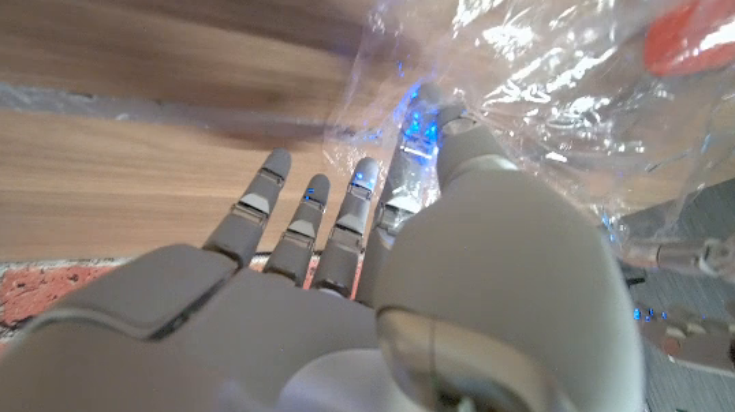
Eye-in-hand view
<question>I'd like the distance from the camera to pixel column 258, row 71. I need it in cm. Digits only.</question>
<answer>14.5</answer>
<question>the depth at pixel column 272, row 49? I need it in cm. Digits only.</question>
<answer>13.7</answer>
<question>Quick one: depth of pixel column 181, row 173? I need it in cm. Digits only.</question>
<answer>21.1</answer>
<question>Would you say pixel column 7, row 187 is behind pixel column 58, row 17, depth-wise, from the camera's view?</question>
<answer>Yes</answer>
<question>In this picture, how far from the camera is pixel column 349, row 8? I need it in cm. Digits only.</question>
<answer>12.6</answer>
